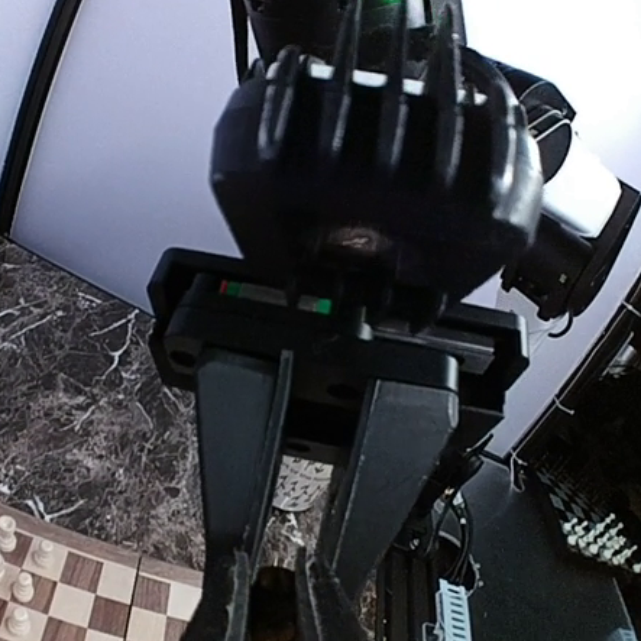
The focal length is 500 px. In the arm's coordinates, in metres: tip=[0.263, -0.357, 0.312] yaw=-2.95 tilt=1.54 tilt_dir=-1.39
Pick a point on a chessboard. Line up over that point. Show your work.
Chessboard: pixel (104, 599)
Spot straight below the gripper: (273, 575)
Error right in the picture ≈ -0.011 m
Error up in the picture ≈ 0.133 m (measured parallel to the ground, though from here the point appears below the landing spot)
Picture right, in the arm's axes = (cos(yaw), sin(yaw)) = (cos(-2.95), sin(-2.95)) = (-0.982, -0.190)
Picture up, in the arm's axes = (-sin(yaw), cos(yaw)) = (0.190, -0.982)
Move = error right × picture right + error up × picture up = -0.011 × (-0.982, -0.190) + 0.133 × (0.190, -0.982) = (0.036, -0.129) m
New position = tip + move = (0.263, -0.357) + (0.036, -0.129) = (0.299, -0.486) m
Distance to move = √(0.036² + (-0.129)²) = 0.134 m
Lined up before moving (within 0.02 m)? 0.134 ≥ 0.02, so no
